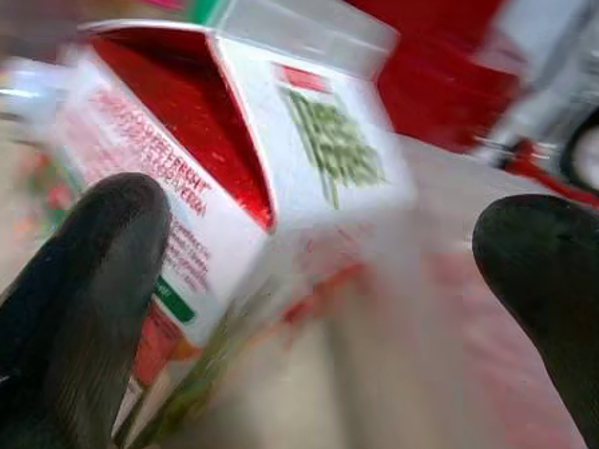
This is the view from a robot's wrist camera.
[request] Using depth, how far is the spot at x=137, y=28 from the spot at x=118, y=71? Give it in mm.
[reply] 10 millimetres
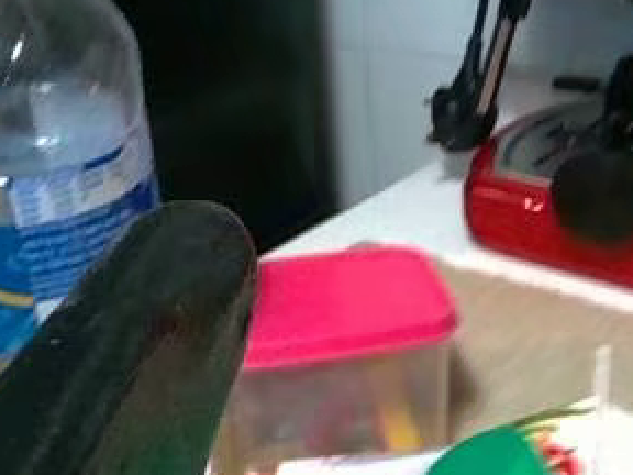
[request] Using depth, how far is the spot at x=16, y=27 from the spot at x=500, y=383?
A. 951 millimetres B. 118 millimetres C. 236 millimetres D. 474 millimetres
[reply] C.
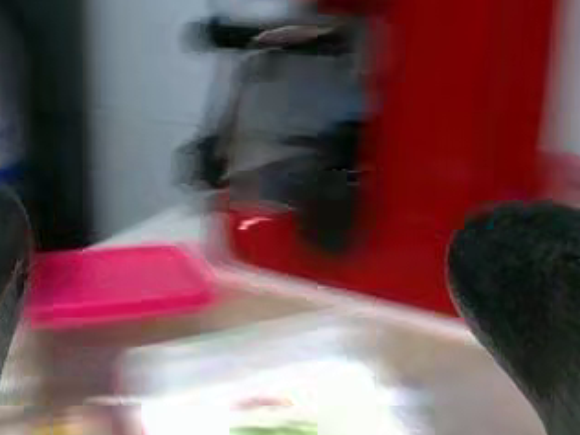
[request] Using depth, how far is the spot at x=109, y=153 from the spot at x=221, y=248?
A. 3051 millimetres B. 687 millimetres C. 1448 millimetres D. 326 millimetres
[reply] D.
